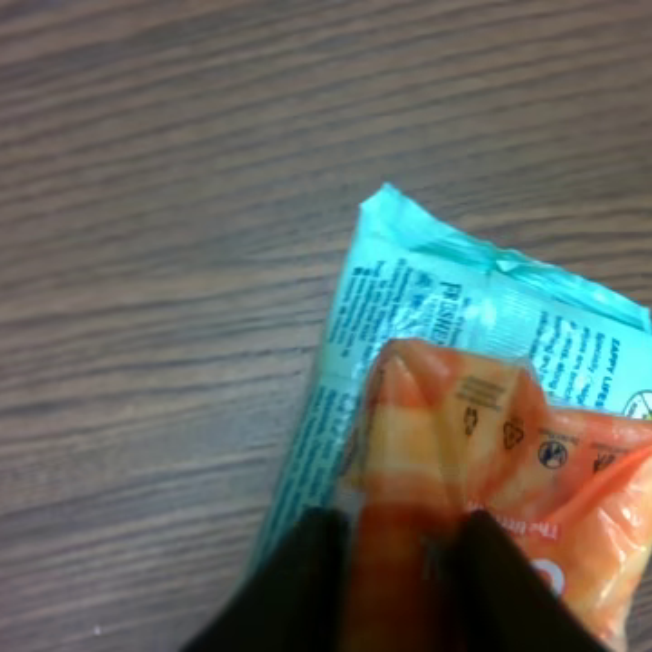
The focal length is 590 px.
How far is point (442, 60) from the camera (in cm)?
24.4
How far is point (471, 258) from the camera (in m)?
0.121
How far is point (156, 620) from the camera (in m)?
0.193
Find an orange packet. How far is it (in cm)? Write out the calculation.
Position in the image: (464, 446)
Endpoints: (340, 483), (644, 566)
Size in the image = √((644 - 340)² + (566 - 483)²) = 315 px
True size ≈ 4.8 cm
Distance = focal length · true size / size in the image = 590 · 4.8 / 315 = 9.0 cm
